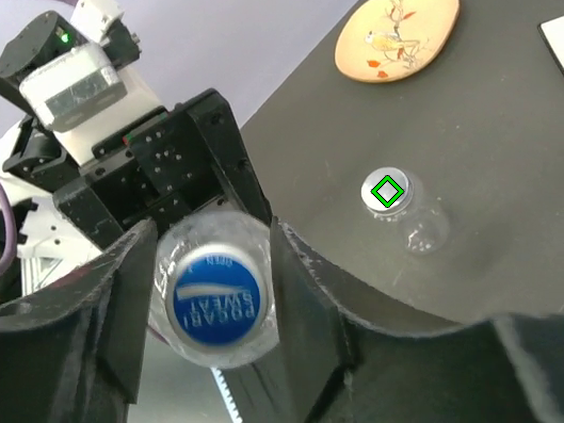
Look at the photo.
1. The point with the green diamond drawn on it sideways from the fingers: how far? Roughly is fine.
Around 0.18 m to the right.
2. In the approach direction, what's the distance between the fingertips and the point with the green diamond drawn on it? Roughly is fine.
That'd be 0.19 m.
